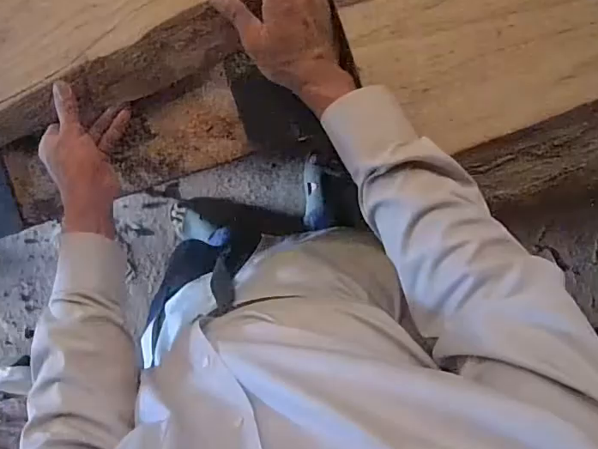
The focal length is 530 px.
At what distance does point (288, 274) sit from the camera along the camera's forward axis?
0.567 m

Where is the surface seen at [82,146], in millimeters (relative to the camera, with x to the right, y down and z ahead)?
(-223, -80, 508)

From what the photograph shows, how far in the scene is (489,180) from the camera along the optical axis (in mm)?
552

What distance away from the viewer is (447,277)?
0.408 meters

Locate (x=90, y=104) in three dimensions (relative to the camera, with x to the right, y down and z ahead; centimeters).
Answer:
(-23.0, -13.3, 54.2)

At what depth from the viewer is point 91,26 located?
498mm

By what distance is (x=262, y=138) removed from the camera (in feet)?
4.842

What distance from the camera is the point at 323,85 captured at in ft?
1.606

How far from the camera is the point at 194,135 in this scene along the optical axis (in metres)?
0.573

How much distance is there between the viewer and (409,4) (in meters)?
0.483

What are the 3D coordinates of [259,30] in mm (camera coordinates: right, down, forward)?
(-34, -182, 473)

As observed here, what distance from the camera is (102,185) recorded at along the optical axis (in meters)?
0.508
